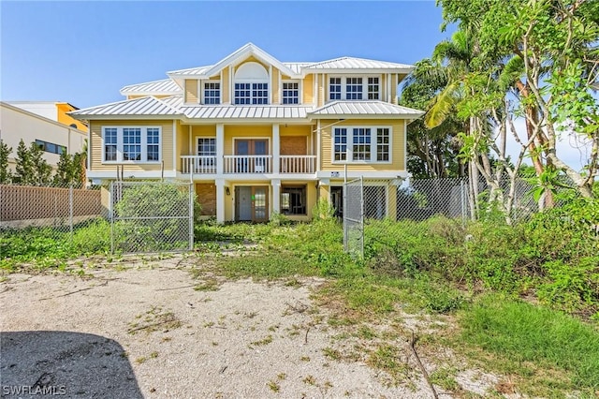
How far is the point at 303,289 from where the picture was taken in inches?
225

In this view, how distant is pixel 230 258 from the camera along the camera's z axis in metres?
8.08

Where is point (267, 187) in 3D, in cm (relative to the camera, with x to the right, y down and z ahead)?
(-185, -67, 1783)

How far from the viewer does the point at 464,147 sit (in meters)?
6.24

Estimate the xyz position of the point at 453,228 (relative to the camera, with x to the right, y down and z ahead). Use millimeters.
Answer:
(3667, 680, 7414)

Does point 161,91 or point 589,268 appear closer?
point 589,268

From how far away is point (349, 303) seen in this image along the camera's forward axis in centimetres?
491

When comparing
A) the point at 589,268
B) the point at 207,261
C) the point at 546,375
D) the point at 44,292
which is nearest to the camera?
the point at 546,375

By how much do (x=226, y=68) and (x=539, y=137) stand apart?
15.1 meters

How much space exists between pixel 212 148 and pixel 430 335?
1566 centimetres

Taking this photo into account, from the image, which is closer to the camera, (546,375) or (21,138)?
(546,375)

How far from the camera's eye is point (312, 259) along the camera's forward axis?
7715 millimetres

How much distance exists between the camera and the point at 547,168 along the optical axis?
438 centimetres

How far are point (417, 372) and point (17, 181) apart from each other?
915 inches

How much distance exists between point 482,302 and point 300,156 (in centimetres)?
1173

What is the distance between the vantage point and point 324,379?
2.98 meters

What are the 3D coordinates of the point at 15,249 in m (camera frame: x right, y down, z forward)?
(-7.76, 1.37, 8.50)

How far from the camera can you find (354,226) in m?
7.82

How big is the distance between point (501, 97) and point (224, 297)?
8051mm

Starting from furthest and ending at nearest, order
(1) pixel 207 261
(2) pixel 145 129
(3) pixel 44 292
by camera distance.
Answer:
1. (2) pixel 145 129
2. (1) pixel 207 261
3. (3) pixel 44 292

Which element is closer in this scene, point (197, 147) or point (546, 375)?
point (546, 375)

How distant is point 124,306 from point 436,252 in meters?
5.73

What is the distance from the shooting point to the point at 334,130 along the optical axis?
15164 mm
